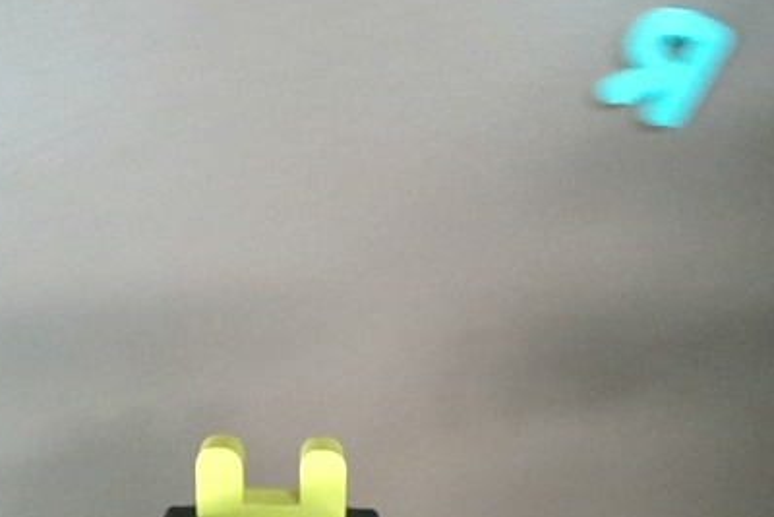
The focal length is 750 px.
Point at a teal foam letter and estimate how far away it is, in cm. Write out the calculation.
Position in the image: (680, 49)
Edges: (625, 41), (707, 88)
Size in the image = sqrt((707 - 625)^2 + (88 - 41)^2) = 95 px
True size: about 3.0 cm
Distance = focal length * true size / size in the image = 750 * 3.0 / 95 = 23.7 cm
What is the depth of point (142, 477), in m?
0.296
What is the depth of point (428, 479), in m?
0.283
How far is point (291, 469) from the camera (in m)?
0.288
